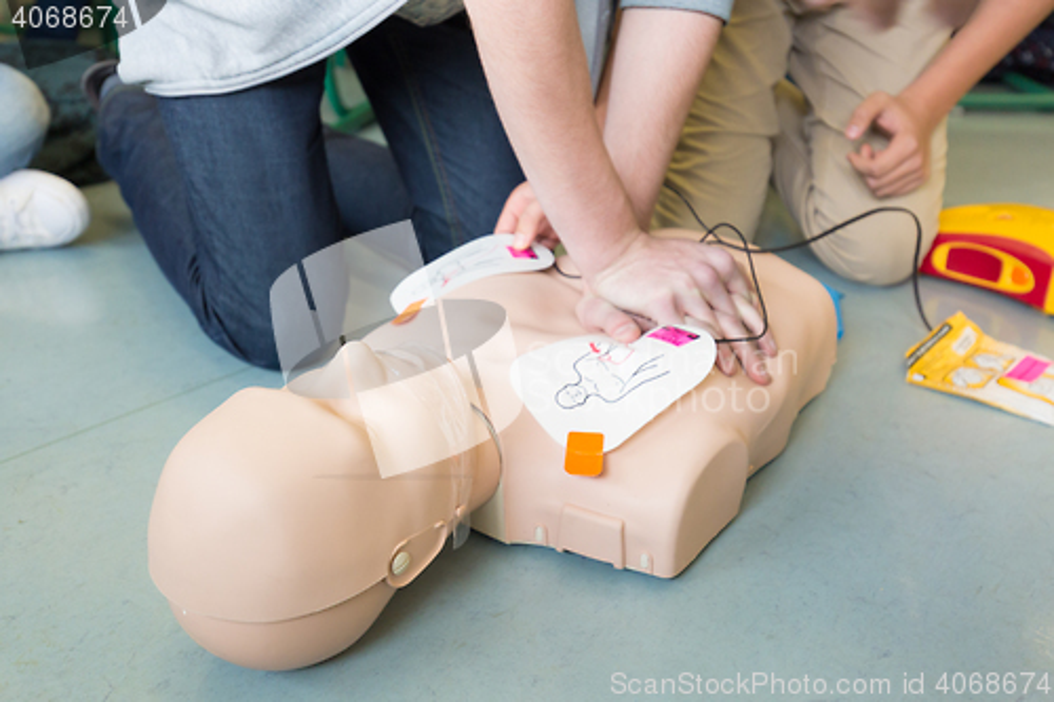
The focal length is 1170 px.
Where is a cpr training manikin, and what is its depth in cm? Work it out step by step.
Position in the image: (460, 447)
Opposite edges: (150, 523), (833, 346)
Span in pixels = √((833 - 150)² + (523 - 346)²) = 706 px
Physical span ≈ 58.2 cm
Distance = focal length · physical span / span in pixels = 1170 · 58.2 / 706 = 96.5 cm
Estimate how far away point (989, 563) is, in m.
1.012
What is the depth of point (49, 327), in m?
1.425
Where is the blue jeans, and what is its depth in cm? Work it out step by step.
Position in the image: (306, 176)
Opposite edges: (138, 226), (496, 112)
Span in pixels = √((496 - 138)² + (226 - 112)²) = 376 px
Physical span ≈ 44.6 cm
Distance = focal length · physical span / span in pixels = 1170 · 44.6 / 376 = 138.8 cm
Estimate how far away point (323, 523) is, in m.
0.847
